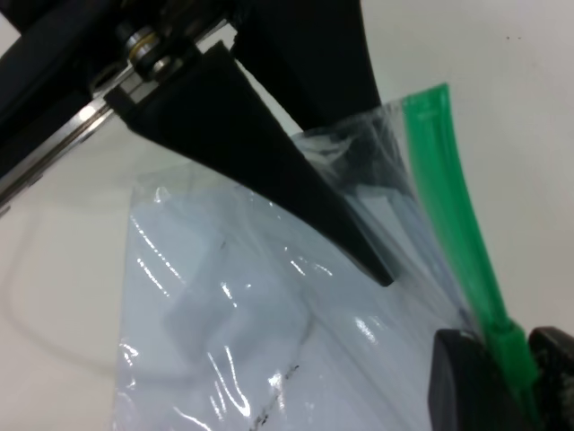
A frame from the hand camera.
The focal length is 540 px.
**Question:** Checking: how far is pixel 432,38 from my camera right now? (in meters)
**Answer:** 0.303 m.

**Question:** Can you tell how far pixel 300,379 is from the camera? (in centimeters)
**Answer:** 25.1 cm.

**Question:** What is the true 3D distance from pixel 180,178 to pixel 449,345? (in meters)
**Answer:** 0.204 m.

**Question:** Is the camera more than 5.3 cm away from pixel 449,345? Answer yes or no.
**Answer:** Yes.

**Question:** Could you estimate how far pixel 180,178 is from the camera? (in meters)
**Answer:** 0.292 m.

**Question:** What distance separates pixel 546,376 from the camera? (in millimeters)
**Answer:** 118 mm.

